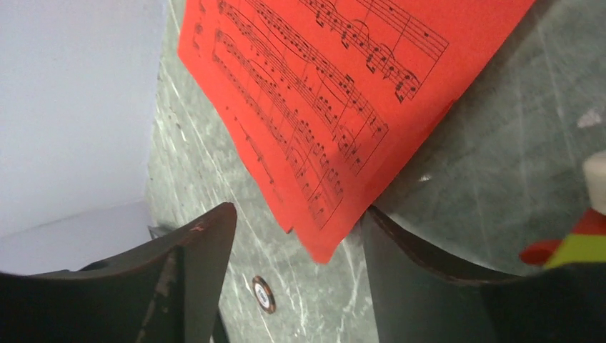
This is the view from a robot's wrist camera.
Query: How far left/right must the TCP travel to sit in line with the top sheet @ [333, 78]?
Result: Right: 0.018 metres.
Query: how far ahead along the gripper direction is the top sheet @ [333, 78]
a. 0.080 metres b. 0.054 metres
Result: b
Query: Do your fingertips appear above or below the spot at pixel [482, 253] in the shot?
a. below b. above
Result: b
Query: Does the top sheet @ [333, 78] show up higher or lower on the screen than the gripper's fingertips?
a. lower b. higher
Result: b
